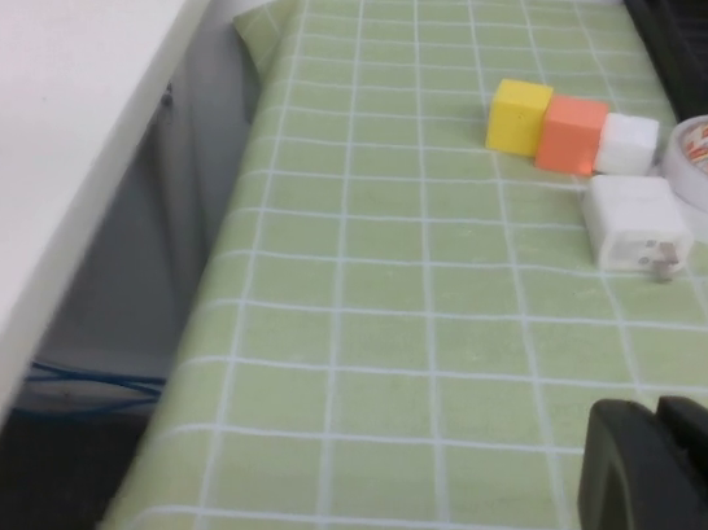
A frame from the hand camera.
**Question:** what is distance of the white counter at column 44, row 134 to the camera
Give it in millimetres.
**Answer:** Looking through the camera, the white counter at column 44, row 134 is about 487mm away.

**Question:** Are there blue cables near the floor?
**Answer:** Yes, at the lower left

**Question:** Find the real distance, not the image one, between the white counter at column 44, row 134 and point column 53, row 66. Give it in millimetres.
**Answer:** Between the white counter at column 44, row 134 and point column 53, row 66, the distance is 95mm.

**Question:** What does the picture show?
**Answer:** A table with a green and white grid cloth holds a few colored blocks and white objects near its right side, next to a white surface on the left.

**Question:** I need to know which of point column 547, row 64 and point column 83, row 333 is farther from the camera.
**Answer:** Checking point column 547, row 64 against point column 83, row 333, the farther from the camera turns out to be point column 83, row 333.

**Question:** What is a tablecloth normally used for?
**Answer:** Covering and protecting a table

